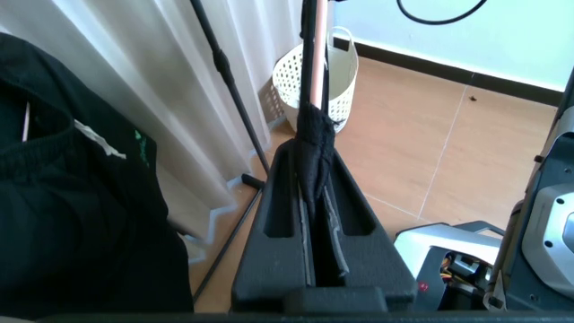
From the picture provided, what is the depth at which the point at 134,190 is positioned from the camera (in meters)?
0.587

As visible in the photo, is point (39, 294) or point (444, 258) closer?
point (39, 294)

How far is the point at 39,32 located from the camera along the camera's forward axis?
1.745 feet

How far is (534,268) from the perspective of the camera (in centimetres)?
33.8

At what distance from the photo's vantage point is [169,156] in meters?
0.983

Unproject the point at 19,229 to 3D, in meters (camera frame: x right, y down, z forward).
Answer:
(-0.272, 0.068, 0.296)

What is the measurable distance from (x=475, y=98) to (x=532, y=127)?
28.9 centimetres

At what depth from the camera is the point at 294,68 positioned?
1.517m

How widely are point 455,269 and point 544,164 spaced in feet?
2.455

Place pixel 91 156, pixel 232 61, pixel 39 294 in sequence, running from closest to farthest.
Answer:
pixel 39 294
pixel 91 156
pixel 232 61

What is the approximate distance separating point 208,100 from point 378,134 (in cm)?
92.1

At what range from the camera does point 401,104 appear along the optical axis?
1.595m

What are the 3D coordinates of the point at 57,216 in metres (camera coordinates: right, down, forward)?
(-0.268, 0.064, 0.342)

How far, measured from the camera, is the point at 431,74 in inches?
64.80

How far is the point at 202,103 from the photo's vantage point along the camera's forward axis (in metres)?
0.999

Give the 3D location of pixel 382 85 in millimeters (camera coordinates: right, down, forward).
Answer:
(571, -448, 1686)

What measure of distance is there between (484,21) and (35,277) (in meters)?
1.713

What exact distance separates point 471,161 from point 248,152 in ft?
3.549

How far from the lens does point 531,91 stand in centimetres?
143.1

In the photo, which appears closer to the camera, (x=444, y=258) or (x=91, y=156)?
(x=91, y=156)

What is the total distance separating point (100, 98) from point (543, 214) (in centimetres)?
80.7

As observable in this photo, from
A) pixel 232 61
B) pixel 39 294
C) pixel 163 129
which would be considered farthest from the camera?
pixel 232 61

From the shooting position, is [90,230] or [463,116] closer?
[90,230]
